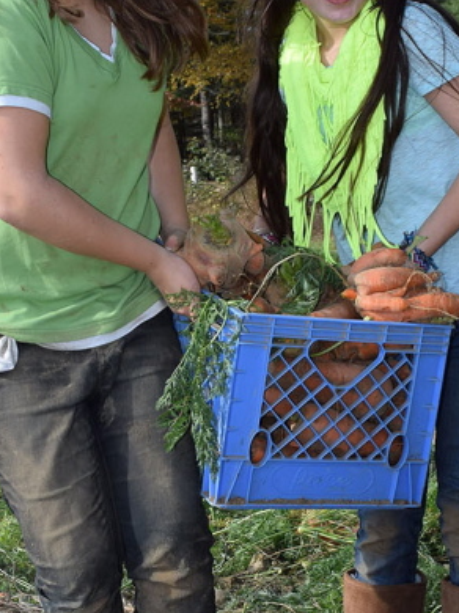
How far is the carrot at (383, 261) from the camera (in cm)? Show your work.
Endpoints: (347, 268), (409, 259)
Real size: about 12.8 cm
Apparent size = sqrt((409 - 347)^2 + (268 - 259)^2) = 63 px
Focal length: about 1270 px
Depth = focal length * real size / apparent size = 1270 * 12.8 / 63 = 258.0 cm
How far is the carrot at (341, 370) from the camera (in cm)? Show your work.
Endpoints: (312, 360), (369, 360)
Real size: about 11.2 cm
Apparent size = 369 - 312 = 57 px
Depth = focal length * real size / apparent size = 1270 * 11.2 / 57 = 249.5 cm
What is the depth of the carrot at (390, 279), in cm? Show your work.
Endpoints: (353, 281), (437, 281)
Real size: about 17.0 cm
Apparent size = 437 - 353 = 84 px
Depth = focal length * real size / apparent size = 1270 * 17.0 / 84 = 257.0 cm
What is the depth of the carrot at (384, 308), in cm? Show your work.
Endpoints: (355, 306), (408, 304)
Real size: about 10.4 cm
Apparent size = sqrt((408 - 355)^2 + (306 - 304)^2) = 53 px
Depth = focal length * real size / apparent size = 1270 * 10.4 / 53 = 249.2 cm
